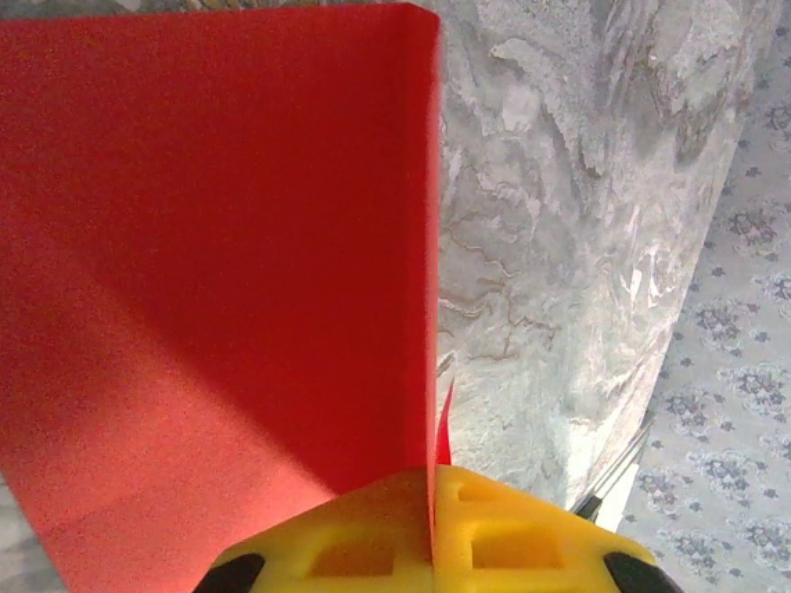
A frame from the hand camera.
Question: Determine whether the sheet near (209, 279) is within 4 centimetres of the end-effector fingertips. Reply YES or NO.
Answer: NO

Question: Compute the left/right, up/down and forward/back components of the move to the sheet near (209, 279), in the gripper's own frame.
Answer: 4.0 centimetres to the left, 3.2 centimetres up, 1.9 centimetres forward

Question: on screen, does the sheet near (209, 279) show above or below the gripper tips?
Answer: above

